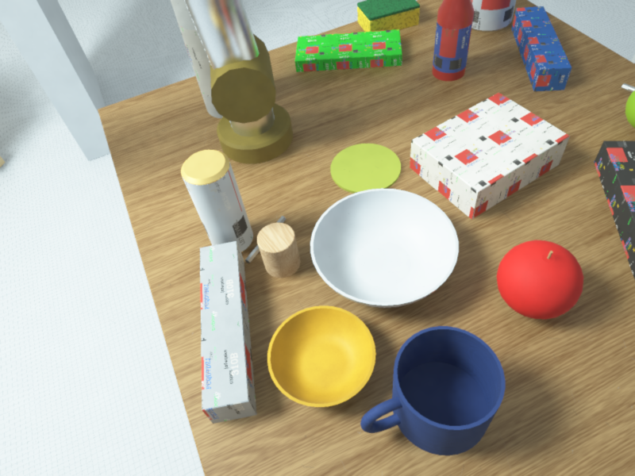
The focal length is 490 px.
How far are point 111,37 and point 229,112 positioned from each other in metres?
2.01

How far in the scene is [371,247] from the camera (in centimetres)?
59.8

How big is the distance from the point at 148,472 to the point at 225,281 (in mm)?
763

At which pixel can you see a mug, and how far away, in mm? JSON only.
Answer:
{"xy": [441, 391], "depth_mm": 482}

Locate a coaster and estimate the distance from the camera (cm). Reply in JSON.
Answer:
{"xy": [365, 167], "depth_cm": 68.4}

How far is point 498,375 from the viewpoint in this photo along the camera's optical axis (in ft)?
1.39

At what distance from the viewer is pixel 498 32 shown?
0.86 m

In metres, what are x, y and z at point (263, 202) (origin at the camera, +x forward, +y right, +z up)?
(0.668, -0.073, 0.048)

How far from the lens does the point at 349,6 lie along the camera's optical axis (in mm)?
2263

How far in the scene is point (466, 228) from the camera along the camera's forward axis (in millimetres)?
607

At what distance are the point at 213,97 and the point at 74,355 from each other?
957 millimetres

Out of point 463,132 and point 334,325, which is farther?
point 463,132

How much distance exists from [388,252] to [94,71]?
201.1cm

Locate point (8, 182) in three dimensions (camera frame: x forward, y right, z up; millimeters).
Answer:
(1738, -1089, 197)

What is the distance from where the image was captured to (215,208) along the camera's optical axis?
1.782 ft

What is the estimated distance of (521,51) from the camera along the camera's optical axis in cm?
81.0

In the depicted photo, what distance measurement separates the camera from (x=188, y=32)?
0.68 m

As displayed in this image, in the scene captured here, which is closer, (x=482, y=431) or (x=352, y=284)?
(x=482, y=431)

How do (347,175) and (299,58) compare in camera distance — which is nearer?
(347,175)

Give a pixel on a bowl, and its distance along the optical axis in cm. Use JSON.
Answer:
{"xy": [321, 356], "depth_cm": 51.7}

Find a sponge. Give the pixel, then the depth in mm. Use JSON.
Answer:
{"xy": [387, 14], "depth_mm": 869}
